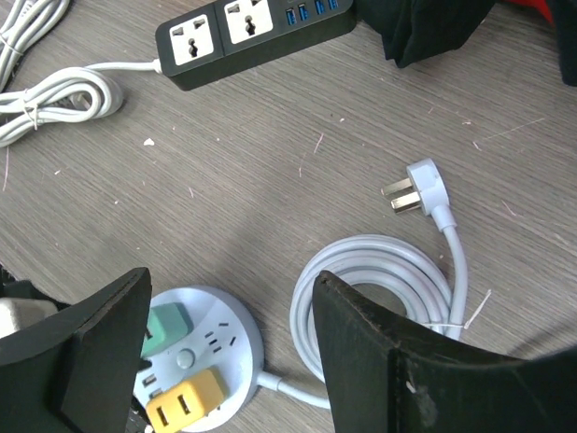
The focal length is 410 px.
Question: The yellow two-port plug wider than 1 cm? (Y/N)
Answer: Y

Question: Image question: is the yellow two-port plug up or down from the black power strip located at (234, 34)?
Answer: down

